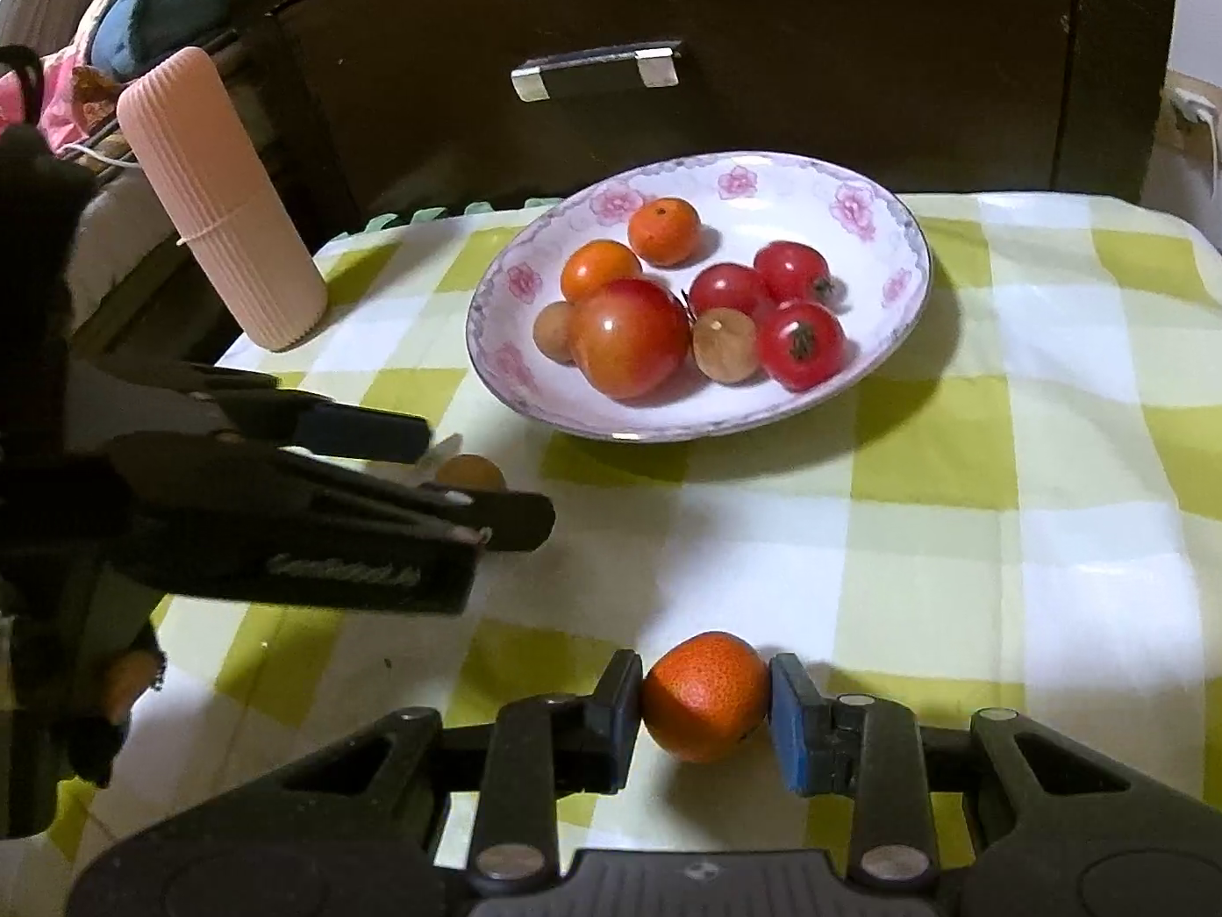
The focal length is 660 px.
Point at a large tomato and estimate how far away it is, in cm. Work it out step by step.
Position in the image: (630, 336)
Edges: (580, 368), (681, 304)
Span in pixels = √((681 − 580)² + (368 − 304)²) = 120 px
True span ≈ 4.2 cm
Depth = focal length × true span / span in pixels = 660 × 4.2 / 120 = 23.1 cm
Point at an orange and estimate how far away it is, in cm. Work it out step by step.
Position in the image: (707, 693)
Edges: (657, 743), (752, 648)
Span in pixels = √((752 − 657)² + (743 − 648)²) = 134 px
True span ≈ 2.9 cm
Depth = focal length × true span / span in pixels = 660 × 2.9 / 134 = 14.3 cm
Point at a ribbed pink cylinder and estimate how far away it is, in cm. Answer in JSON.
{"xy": [230, 218], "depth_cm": 24.8}
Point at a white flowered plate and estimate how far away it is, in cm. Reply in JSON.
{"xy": [751, 197], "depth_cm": 29.1}
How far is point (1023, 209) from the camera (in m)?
0.269
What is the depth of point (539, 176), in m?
0.348
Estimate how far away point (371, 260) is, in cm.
36.1
